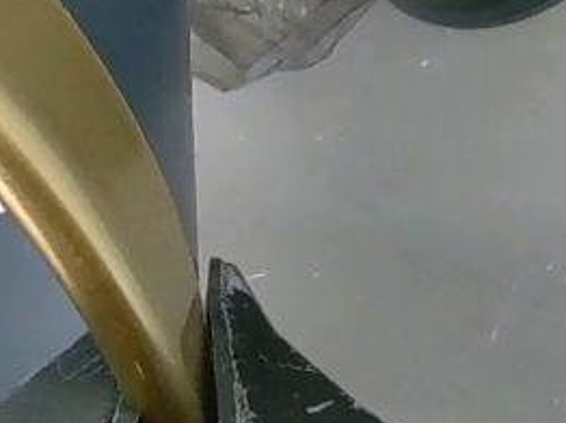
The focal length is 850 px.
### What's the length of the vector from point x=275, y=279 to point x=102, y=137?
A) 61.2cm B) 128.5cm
A

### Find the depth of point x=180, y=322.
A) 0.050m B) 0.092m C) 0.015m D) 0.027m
B

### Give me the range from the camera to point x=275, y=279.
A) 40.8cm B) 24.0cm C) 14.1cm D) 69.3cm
D

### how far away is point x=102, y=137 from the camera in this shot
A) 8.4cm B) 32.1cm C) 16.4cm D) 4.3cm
A

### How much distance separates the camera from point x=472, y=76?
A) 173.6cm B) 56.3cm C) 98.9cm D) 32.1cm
B

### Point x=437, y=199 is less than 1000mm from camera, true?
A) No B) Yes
B

